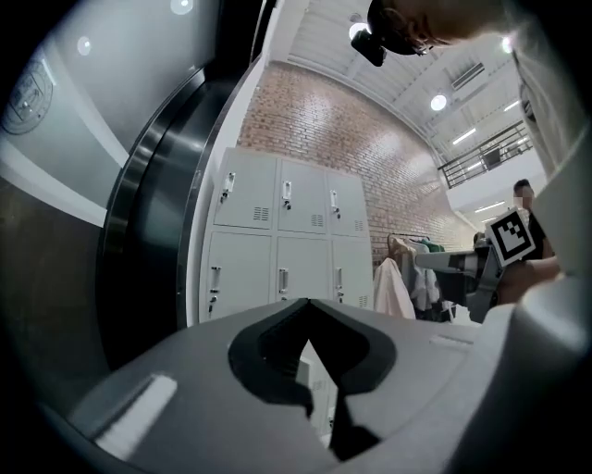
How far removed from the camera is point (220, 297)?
0.468 meters
